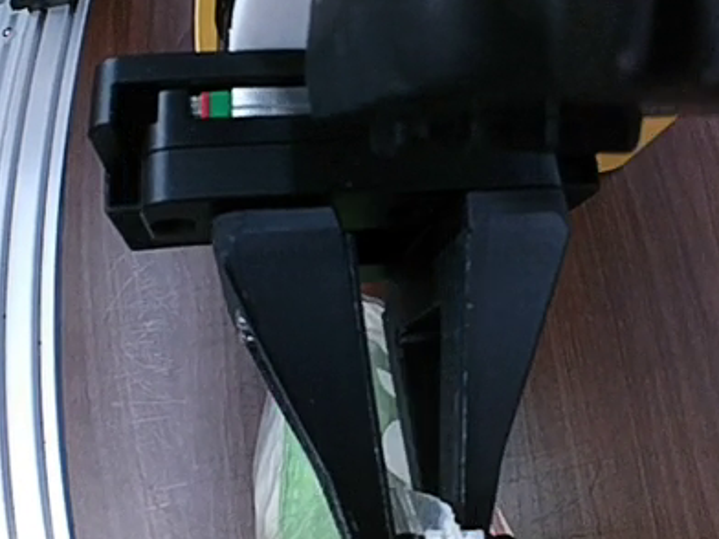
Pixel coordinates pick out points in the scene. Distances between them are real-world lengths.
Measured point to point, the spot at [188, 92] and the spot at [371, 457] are 67 millimetres apart.
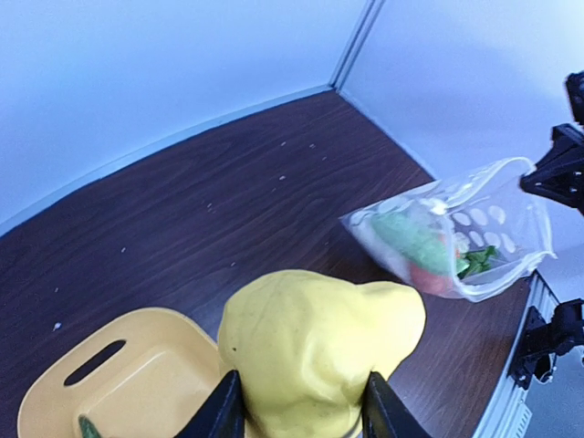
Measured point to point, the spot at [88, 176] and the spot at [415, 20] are 717 millimetres apart.
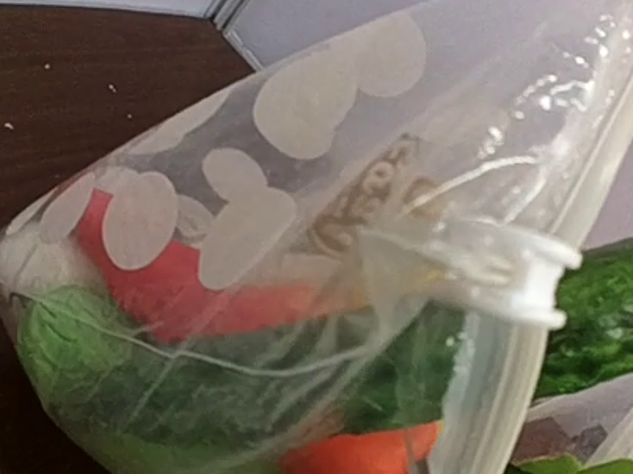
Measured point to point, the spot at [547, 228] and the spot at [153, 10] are 611 millimetres apart.
